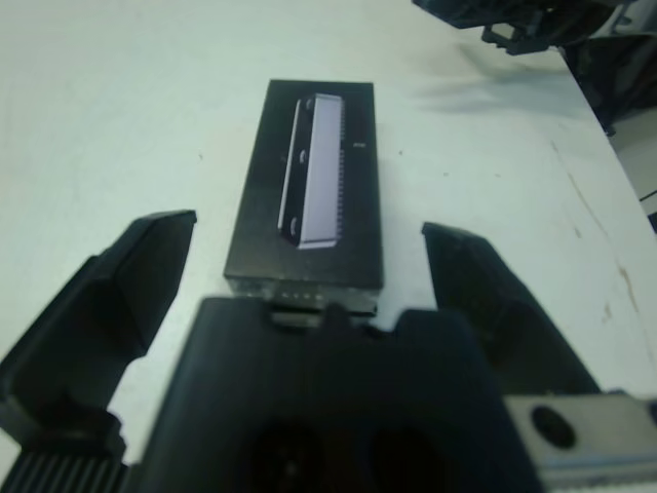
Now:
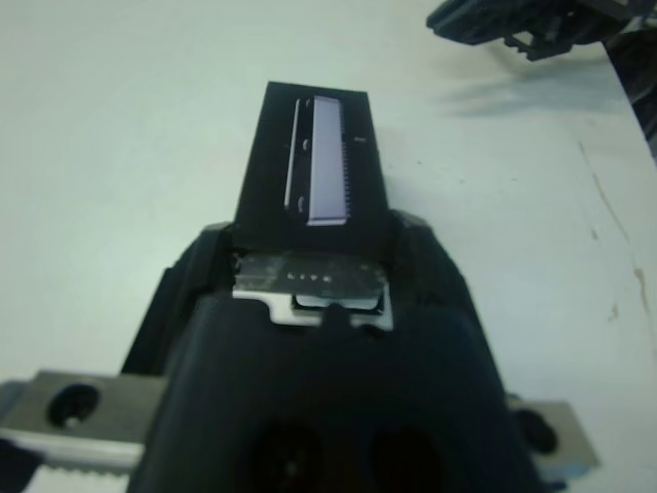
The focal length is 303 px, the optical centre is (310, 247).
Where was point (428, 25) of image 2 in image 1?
[414, 2]
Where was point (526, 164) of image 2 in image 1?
[506, 161]
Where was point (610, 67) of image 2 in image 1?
[573, 77]
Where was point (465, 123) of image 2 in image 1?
[444, 118]
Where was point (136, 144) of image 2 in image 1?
[64, 112]
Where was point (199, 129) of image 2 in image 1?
[147, 101]
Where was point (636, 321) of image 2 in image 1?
[627, 321]
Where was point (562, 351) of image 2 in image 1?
hidden
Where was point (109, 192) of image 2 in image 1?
[22, 167]
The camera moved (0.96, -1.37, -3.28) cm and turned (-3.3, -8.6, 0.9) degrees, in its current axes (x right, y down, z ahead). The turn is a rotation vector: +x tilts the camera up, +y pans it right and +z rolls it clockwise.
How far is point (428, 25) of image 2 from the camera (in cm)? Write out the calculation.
Match in image 1: (414, 2)
Lens distortion: small
With the camera's turn undone = (414, 2) rotated by (3.3, 8.6, -0.9) degrees = (471, -49)
Parallax in y = -49 - 25 = -74 px
Pixels from centre = -49 - 247 = -296 px
Depth = (focal length × move down - pixels from centre × move ahead) / parallax = (303 × (-1.37) - (-296) × (-3.28)) / (-74) = (-415.11 - 970.88) / (-74) = -1385.99 / (-74) = 18.7 cm
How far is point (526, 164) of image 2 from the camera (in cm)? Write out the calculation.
Match in image 1: (506, 161)
Lens distortion: small
With the camera's turn undone = (506, 161) rotated by (3.3, 8.6, -0.9) degrees = (581, 126)
Parallax in x = 581 - 526 = 55 px
Pixels from centre = 581 - 310 = 271 px
Depth = (focal length × move right - pixels from centre × move ahead) / parallax = (303 × 0.96 - 271 × (-3.28)) / 55 = (290.88 - (-888.88)) / 55 = 1179.76 / 55 = 21.5 cm
